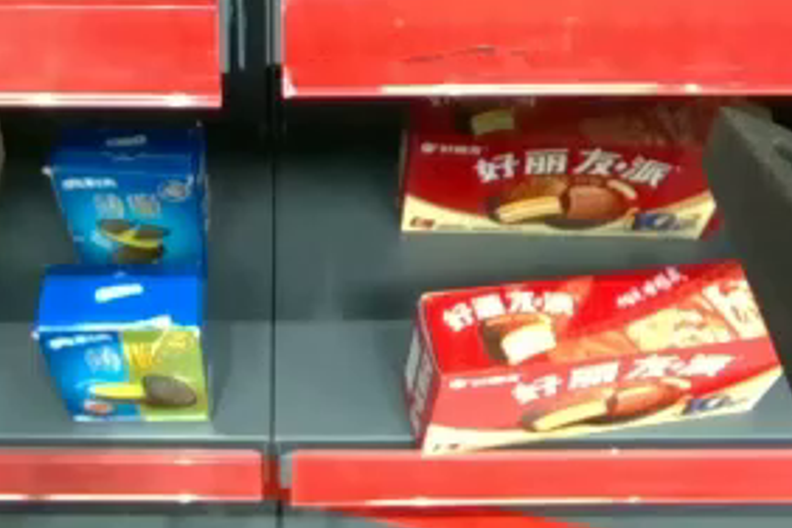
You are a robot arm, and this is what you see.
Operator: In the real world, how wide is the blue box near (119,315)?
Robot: About 9.2 cm
